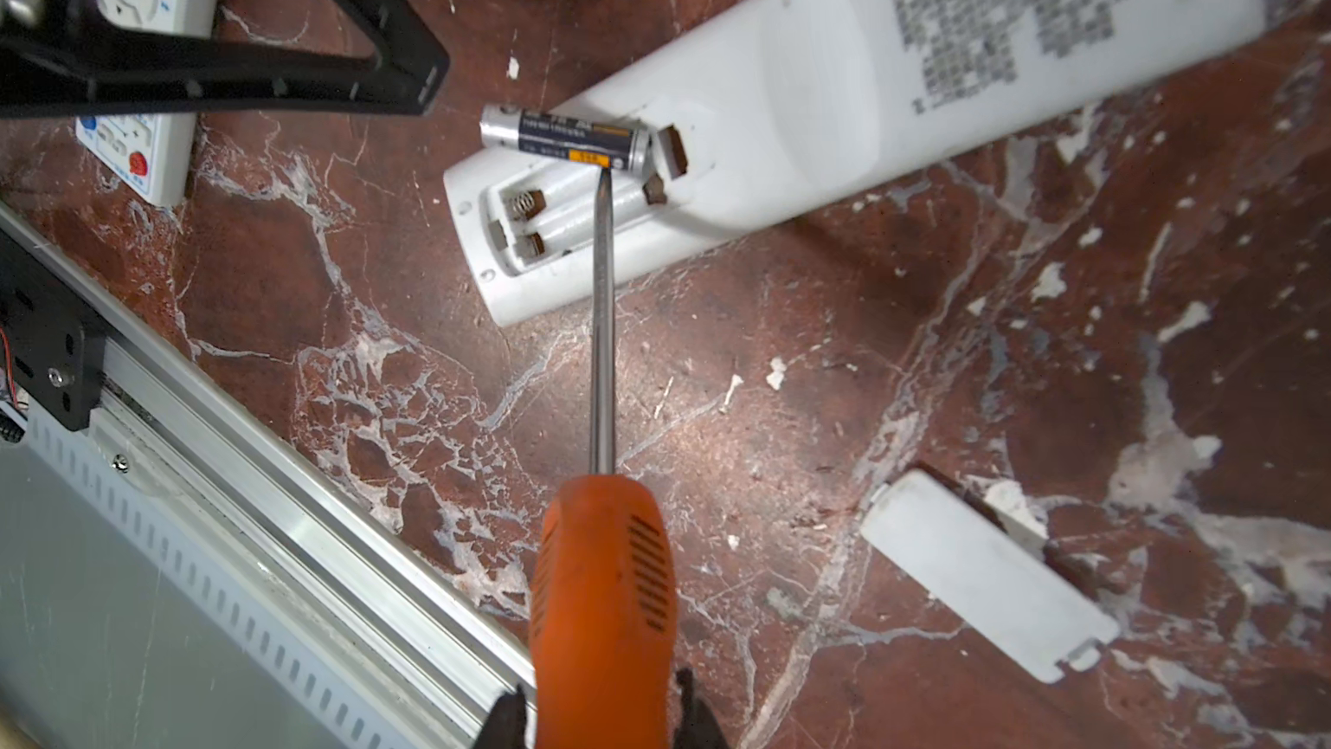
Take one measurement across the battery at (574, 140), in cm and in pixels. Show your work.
Physical size ≈ 4.4 cm
Edges: (480, 126), (650, 153)
Size in pixels = √((650 − 480)² + (153 − 126)²) = 172 px
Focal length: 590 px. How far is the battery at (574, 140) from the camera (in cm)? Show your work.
Distance = focal length × physical size / size in pixels = 590 × 4.4 / 172 = 15.1 cm
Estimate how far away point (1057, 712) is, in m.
0.168
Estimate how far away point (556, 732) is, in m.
0.073
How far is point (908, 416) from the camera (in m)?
0.162
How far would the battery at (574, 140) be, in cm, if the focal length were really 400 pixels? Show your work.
Distance = focal length × physical size / size in pixels = 400 × 4.4 / 172 = 10.2 cm
